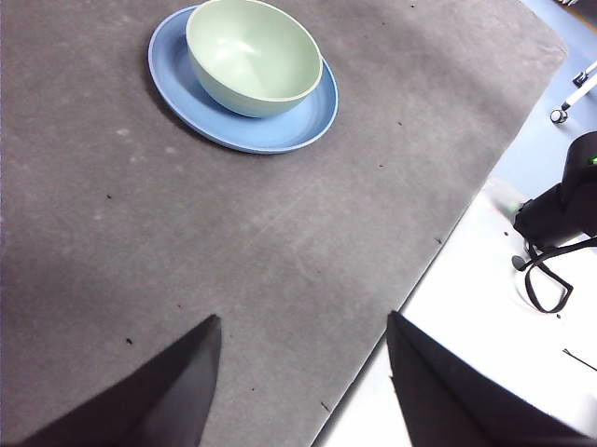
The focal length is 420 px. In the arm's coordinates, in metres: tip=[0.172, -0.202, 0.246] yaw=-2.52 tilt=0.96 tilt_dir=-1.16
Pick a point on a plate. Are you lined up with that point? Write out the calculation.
Plate: at (284, 132)
Where the gripper would land if lowered straight down: (215, 428)
Error right in the picture ≈ 0.039 m
Error up in the picture ≈ 0.287 m
Picture right, in the arm's axes = (cos(yaw), sin(yaw)) = (cos(-2.52), sin(-2.52)) = (-0.813, -0.582)
Picture up, in the arm's axes = (-sin(yaw), cos(yaw)) = (0.582, -0.813)
Move = error right × picture right + error up × picture up = 0.039 × (-0.813, -0.582) + 0.287 × (0.582, -0.813) = (0.135, -0.256) m
Target = tip + move = (0.172, -0.202) + (0.135, -0.256) = (0.307, -0.458) m
Length of the move = √(0.135² + (-0.256)²) = 0.289 m
Lined up (within 0.02 m)? 0.289 ≥ 0.02, so no
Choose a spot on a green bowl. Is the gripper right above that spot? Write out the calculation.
Green bowl: at (256, 60)
Where the gripper would land if lowered straight down: (215, 428)
Error right in the picture ≈ 0.000 m
Error up in the picture ≈ 0.381 m
Picture right, in the arm's axes = (cos(yaw), sin(yaw)) = (cos(-2.52), sin(-2.52)) = (-0.813, -0.582)
Picture up, in the arm's axes = (-sin(yaw), cos(yaw)) = (0.582, -0.813)
Move = error right × picture right + error up × picture up = 0.000 × (-0.813, -0.582) + 0.381 × (0.582, -0.813) = (0.222, -0.310) m
Target = tip + move = (0.172, -0.202) + (0.222, -0.310) = (0.394, -0.512) m
Length of the move = √(0.222² + (-0.310)²) = 0.381 m
Lined up (within 0.02 m)? 0.381 ≥ 0.02, so no
